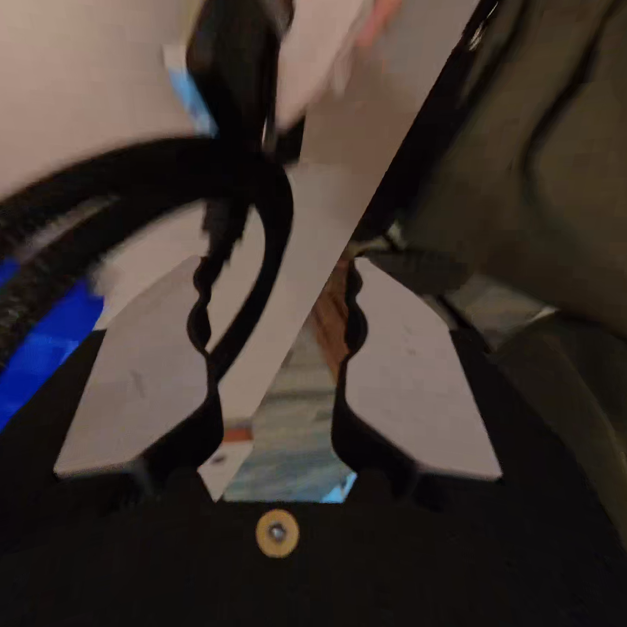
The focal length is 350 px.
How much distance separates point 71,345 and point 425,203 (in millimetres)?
406

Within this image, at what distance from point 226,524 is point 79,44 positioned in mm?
318

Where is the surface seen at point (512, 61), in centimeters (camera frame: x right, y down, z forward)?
(18.0, -23.5, 33.3)

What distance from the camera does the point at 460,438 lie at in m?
0.071

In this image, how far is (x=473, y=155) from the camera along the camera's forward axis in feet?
1.222

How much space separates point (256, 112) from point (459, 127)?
325 mm

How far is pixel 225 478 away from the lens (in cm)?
84.4

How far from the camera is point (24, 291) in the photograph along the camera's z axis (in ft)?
0.207

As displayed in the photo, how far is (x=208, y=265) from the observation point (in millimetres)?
132

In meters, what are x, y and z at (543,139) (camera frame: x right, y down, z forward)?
(0.208, -0.162, 0.340)

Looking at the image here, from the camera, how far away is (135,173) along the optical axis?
8.3 cm

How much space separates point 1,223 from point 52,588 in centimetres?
6.1

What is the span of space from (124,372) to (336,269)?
99.7 cm

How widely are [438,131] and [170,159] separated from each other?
1.280ft

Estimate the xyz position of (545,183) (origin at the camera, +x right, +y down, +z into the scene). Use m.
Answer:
(0.215, -0.125, 0.351)

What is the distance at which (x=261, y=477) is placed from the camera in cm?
339.5

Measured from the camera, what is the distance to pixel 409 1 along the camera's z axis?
27.6 cm

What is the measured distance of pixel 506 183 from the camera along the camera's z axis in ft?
1.232
